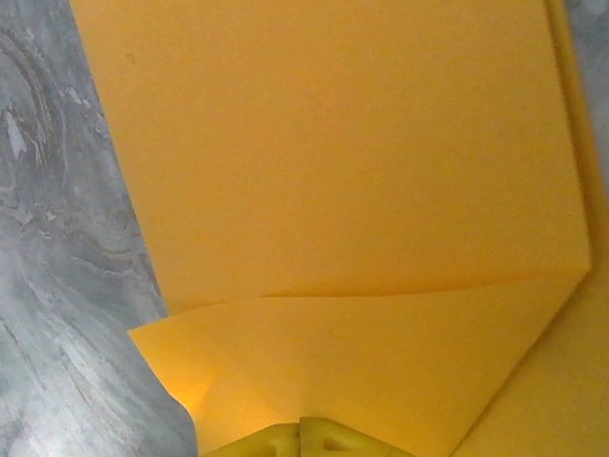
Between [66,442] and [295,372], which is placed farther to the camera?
[66,442]

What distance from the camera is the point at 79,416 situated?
244 millimetres

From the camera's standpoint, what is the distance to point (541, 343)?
0.055 meters

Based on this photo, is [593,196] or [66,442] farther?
[66,442]

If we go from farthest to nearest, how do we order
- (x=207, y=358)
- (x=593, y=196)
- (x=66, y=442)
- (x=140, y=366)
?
1. (x=66, y=442)
2. (x=140, y=366)
3. (x=207, y=358)
4. (x=593, y=196)

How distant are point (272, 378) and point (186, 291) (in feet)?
0.104

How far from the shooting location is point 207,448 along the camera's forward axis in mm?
125

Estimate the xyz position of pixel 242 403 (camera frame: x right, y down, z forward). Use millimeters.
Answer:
(-13, 37, 108)

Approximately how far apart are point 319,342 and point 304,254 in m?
0.014

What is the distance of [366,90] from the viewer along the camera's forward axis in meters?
0.065

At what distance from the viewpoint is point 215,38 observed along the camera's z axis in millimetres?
85

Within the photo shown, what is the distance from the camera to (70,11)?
0.425 ft

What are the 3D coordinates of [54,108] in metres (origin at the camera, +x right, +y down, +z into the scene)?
(-0.075, -0.036, 0.157)

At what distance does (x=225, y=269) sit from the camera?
101 mm

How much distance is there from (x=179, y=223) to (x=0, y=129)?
151 mm

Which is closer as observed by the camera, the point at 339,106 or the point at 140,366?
the point at 339,106

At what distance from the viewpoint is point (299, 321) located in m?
0.086

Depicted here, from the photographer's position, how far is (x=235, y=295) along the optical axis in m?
0.101

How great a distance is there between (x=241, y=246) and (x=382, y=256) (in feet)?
0.109

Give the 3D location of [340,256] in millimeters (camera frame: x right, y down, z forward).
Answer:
(5, 4, 76)

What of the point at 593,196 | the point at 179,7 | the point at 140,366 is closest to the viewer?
the point at 593,196

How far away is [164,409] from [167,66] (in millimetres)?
100

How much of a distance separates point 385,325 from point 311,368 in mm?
21
